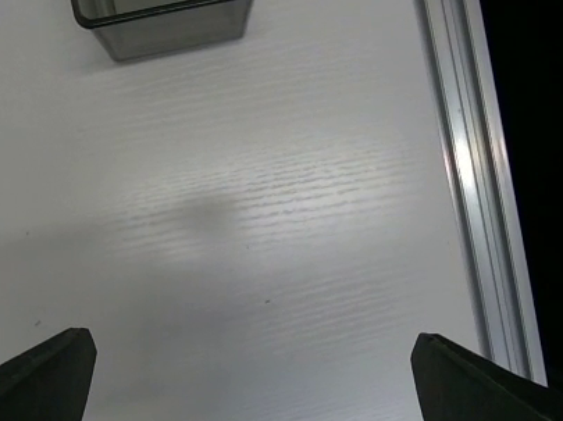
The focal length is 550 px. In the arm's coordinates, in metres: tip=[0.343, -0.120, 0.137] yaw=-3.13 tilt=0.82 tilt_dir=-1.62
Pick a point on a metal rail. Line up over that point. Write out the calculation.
Metal rail: at (471, 149)
Going straight down, the gripper lands at: (233, 298)
Error right in the image ≈ 0.134 m
Error up in the image ≈ 0.082 m
Image right, in the arm's axes = (cos(yaw), sin(yaw)) = (cos(-3.13), sin(-3.13)) = (-1.000, -0.012)
Image up, in the arm's axes = (-sin(yaw), cos(yaw)) = (0.012, -1.000)
Move = error right × image right + error up × image up = 0.134 × (-1.000, -0.012) + 0.082 × (0.012, -1.000) = (-0.133, -0.084) m
Target = tip + move = (0.343, -0.120) + (-0.133, -0.084) = (0.210, -0.204) m
Distance to move = √((-0.133)² + (-0.084)²) = 0.157 m
Already lined up (within 0.02 m)? 0.157 ≥ 0.02, so no
